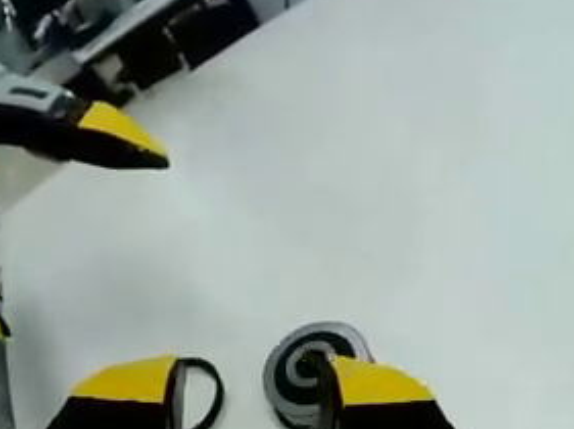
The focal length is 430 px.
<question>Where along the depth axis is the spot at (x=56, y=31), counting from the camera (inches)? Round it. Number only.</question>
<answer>115</answer>
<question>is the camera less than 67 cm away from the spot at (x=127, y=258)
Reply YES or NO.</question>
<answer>YES</answer>
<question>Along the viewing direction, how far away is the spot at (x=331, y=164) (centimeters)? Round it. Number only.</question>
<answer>28</answer>
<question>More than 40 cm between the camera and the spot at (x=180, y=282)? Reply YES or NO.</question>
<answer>NO</answer>
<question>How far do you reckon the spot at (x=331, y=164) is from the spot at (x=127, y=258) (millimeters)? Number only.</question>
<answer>155</answer>
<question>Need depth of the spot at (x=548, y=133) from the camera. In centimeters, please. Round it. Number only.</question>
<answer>21</answer>
